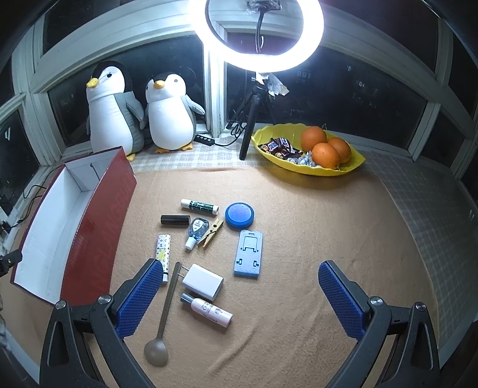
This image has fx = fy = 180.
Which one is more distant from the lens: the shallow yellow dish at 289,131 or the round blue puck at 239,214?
The shallow yellow dish
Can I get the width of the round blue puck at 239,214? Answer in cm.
4.9 cm
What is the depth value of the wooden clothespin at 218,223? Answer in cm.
30.4 cm
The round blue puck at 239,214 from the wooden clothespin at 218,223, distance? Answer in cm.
3.9 cm
